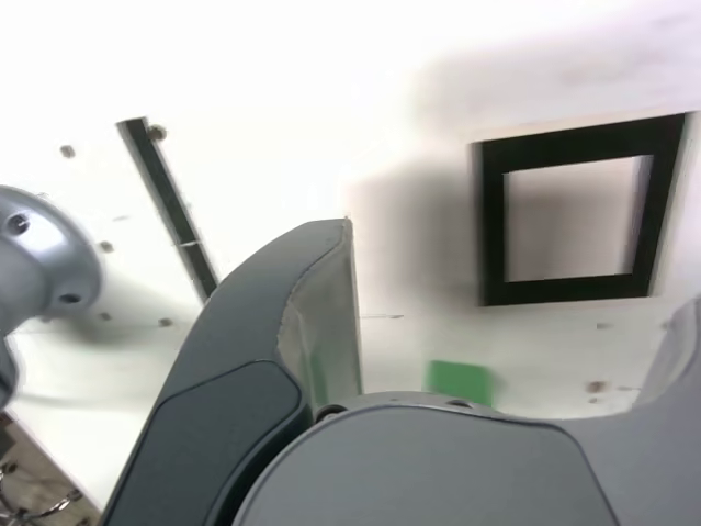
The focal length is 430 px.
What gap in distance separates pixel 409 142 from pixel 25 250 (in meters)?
0.251

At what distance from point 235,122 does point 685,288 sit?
0.268 m

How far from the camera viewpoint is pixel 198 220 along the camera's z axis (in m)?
0.267

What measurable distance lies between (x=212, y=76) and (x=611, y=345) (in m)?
0.285

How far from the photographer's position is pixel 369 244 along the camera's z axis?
0.258 meters

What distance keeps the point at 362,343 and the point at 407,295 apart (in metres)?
0.054

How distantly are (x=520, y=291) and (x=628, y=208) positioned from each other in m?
0.073

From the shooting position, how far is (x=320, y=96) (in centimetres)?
21.4

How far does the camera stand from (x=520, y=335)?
0.917ft

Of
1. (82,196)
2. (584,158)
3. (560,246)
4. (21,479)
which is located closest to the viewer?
(584,158)

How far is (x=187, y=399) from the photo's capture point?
70 millimetres

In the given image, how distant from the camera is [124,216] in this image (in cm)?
27.4

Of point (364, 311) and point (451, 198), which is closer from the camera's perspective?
point (451, 198)

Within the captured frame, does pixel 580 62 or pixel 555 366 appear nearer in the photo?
pixel 580 62

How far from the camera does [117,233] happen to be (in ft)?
0.928

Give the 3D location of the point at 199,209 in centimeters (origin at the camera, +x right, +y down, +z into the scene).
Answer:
(-9.3, -3.3, 26.2)

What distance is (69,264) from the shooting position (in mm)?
287

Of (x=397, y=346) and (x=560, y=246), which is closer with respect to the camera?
(x=560, y=246)

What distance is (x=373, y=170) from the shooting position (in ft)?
0.761

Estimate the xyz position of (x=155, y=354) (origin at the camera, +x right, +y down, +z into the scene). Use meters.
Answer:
(-0.159, 0.074, 0.347)

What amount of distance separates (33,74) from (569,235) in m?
0.307

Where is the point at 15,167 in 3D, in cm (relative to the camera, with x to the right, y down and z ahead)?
(-21.1, -6.0, 26.6)

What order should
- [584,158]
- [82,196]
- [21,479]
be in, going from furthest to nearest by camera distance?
1. [21,479]
2. [82,196]
3. [584,158]
